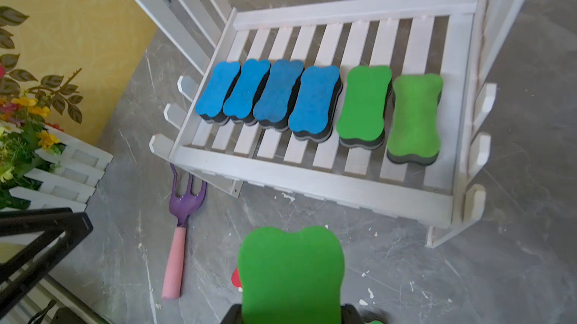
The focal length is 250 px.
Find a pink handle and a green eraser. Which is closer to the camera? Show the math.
Pink handle: at (174, 265), depth ≈ 39.2 cm
Green eraser: at (413, 141), depth ≈ 19.4 cm
Compare the depths: 19.4 < 39.2
Closer: green eraser
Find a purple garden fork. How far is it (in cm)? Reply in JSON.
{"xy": [184, 205], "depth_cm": 43.8}
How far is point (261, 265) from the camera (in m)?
0.090
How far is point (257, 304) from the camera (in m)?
0.085
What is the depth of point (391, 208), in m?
0.193
